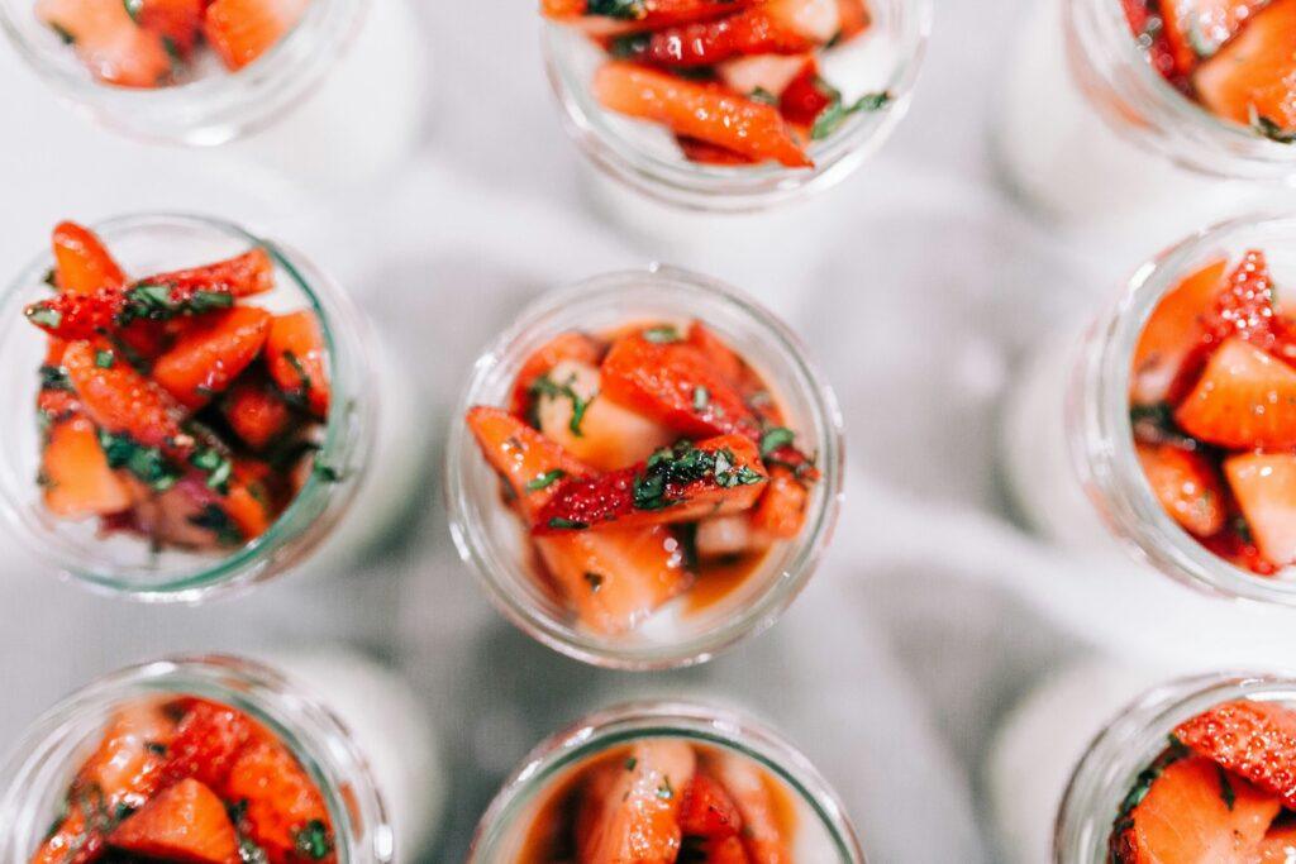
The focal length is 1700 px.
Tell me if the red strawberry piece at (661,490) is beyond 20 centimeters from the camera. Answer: yes
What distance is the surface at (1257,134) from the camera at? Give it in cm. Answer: 28.8 centimeters
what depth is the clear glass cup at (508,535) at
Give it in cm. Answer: 29.0 centimeters
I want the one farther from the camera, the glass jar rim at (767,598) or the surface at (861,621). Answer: the surface at (861,621)
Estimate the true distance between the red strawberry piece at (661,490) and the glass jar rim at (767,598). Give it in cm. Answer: 3.1 centimeters
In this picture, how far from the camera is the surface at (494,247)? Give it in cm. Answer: 33.2 centimeters
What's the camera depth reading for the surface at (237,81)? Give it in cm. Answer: 29.5 centimeters
